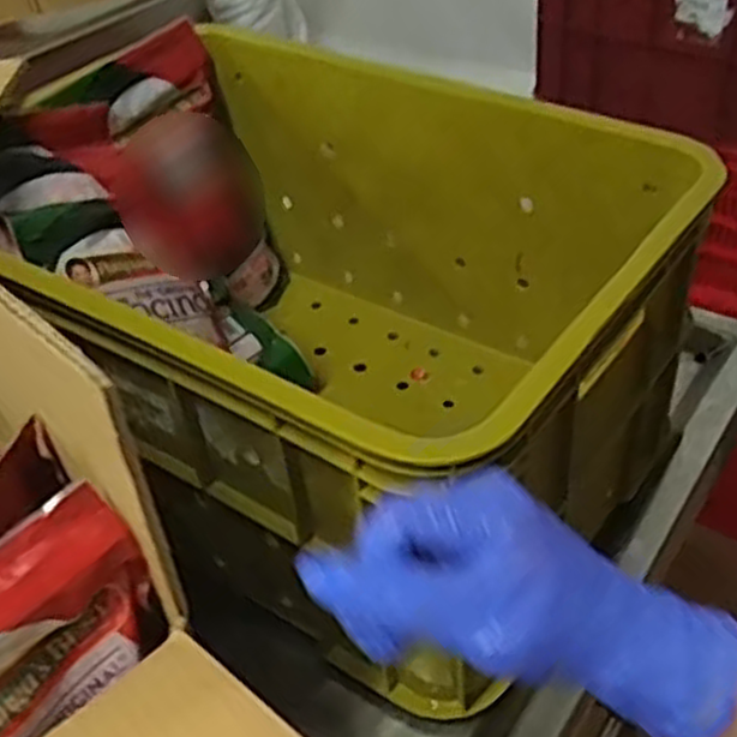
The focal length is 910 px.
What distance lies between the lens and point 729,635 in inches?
12.66

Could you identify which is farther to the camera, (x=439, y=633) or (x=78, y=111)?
(x=78, y=111)

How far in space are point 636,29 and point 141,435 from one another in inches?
35.38

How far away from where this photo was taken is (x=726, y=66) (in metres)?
1.134

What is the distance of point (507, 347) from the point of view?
81.9 centimetres

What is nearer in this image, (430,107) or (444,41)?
(430,107)

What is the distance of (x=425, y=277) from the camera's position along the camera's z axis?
0.828 metres

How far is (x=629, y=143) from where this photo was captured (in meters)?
0.622

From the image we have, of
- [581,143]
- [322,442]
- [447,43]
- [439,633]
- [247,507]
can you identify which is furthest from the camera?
[447,43]

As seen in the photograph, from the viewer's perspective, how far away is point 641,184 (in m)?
0.639

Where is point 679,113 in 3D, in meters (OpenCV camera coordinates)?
(0.416, -0.341, 1.201)

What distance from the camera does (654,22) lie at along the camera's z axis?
116.2 cm

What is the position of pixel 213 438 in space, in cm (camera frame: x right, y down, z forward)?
(-9.1, 4.2, 54.8)

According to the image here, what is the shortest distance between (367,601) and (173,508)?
37.8 centimetres

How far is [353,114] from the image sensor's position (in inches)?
30.47

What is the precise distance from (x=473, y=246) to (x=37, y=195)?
13.27 inches

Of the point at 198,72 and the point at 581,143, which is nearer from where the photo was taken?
the point at 581,143

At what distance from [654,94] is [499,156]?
61.5cm

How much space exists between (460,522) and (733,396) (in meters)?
0.545

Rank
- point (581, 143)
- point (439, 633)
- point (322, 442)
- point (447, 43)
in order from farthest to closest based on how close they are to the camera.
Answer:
point (447, 43)
point (581, 143)
point (322, 442)
point (439, 633)

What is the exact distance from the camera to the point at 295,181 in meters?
0.866

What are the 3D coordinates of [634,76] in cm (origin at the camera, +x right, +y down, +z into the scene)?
(35.3, -38.8, 120.2)

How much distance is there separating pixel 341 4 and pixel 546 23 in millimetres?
978
